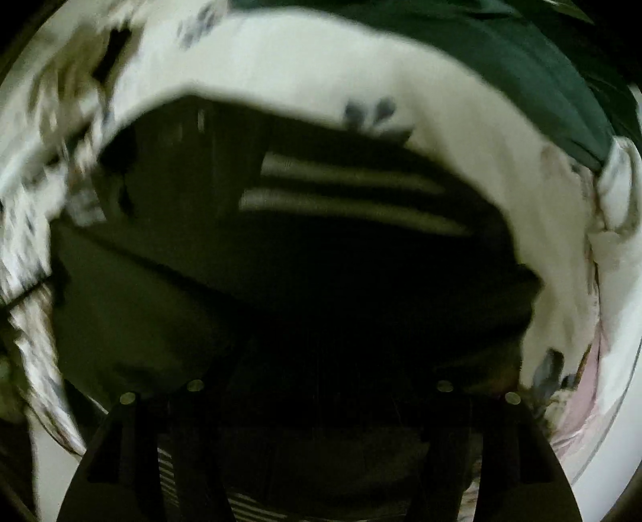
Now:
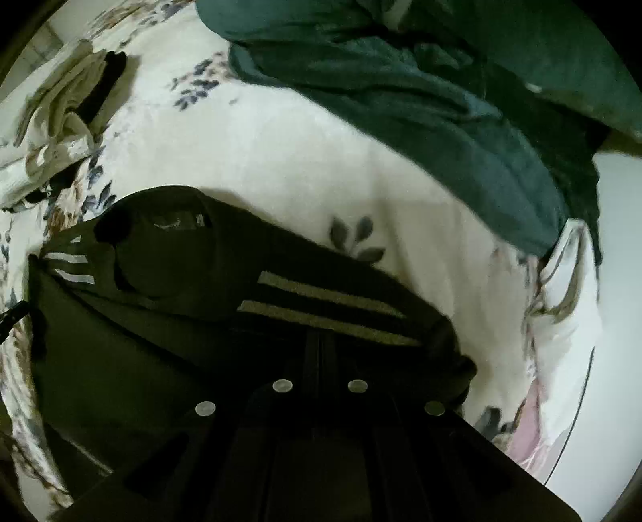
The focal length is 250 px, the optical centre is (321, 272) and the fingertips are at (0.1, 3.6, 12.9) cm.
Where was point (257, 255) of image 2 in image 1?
[257, 140]
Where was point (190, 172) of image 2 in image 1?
[194, 89]
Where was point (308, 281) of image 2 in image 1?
[319, 159]
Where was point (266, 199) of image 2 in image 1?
[271, 95]
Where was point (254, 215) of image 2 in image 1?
[258, 109]
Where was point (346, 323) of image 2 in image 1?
[368, 205]
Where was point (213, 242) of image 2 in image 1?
[210, 140]
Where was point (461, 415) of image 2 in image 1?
[521, 358]
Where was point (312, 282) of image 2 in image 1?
[324, 159]
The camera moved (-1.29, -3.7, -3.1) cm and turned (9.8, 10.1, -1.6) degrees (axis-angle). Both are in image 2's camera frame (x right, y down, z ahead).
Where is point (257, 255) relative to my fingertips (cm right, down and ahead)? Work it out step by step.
Match in image 1: (257, 140)
Lens distortion: too large to triangulate
Estimated depth ≈ 15.0 cm
Right of the camera = (x − centre x) × depth / focal length = (257 − 321) × 15.0 / 250 = -3.8 cm
Down from the camera = (y − centre y) × depth / focal length = (255 − 272) × 15.0 / 250 = -1.0 cm
Offset = (right, down, depth) − fingertips = (-3.8, -1.0, 15.0) − (0.1, 3.6, 12.9) = (-3.9, -4.6, 2.1) cm
Would closing now pinch that exact spot? no
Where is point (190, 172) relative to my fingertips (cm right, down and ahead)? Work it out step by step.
Match in image 1: (194, 89)
Lens distortion: too large to triangulate
Estimated depth ≈ 16.6 cm
Right of the camera ≈ -10.3 cm
Down from the camera ≈ -7.9 cm
Offset = (right, down, depth) − fingertips = (-10.3, -7.9, 16.6) − (0.1, 3.6, 12.9) = (-10.4, -11.5, 3.7) cm
Would closing now pinch that exact spot? no
